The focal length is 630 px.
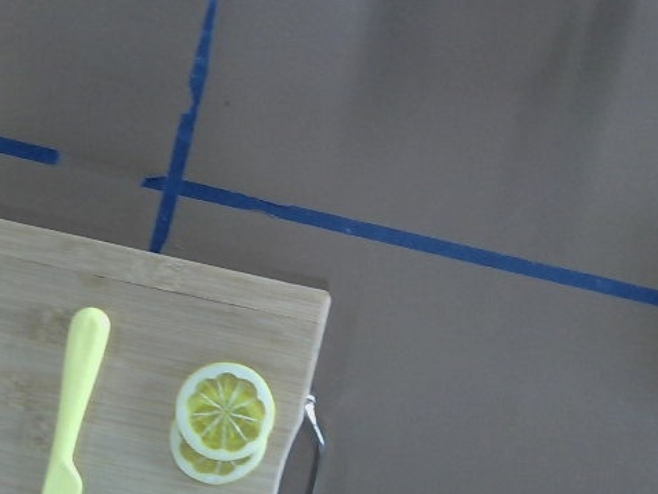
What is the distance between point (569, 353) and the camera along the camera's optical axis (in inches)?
16.26

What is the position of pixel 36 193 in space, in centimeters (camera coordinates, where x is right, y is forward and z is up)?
(-18.1, 38.3, 3.3)

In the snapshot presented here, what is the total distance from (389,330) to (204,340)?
115 millimetres

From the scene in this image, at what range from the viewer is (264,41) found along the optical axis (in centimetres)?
38.5

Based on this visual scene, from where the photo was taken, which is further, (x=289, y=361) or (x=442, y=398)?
(x=442, y=398)

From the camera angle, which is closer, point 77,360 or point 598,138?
point 77,360

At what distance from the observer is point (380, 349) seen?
1.328 ft

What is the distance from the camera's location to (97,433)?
0.380m

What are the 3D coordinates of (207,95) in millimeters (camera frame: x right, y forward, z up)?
(-75, 385, 94)

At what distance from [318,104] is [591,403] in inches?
10.16

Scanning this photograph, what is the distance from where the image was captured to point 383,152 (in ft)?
1.295

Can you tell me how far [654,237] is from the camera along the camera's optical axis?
0.410 m

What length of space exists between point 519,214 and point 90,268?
0.266 metres

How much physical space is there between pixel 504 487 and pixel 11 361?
1.044 feet

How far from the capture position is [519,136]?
399 millimetres

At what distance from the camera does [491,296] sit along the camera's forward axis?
40.7 centimetres

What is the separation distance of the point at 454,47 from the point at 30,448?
35.7 centimetres

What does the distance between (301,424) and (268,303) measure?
0.270ft

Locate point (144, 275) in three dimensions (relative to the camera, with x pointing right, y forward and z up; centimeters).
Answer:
(-11.1, 37.7, -1.7)

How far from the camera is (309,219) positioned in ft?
1.297
